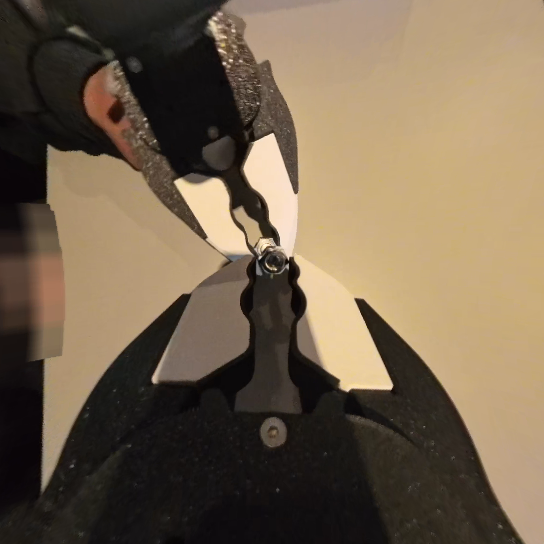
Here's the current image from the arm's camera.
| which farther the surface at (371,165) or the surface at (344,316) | The surface at (371,165). |
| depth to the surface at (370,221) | 221 millimetres. |
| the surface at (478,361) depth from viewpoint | 196 millimetres. |
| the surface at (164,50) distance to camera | 107 millimetres. |
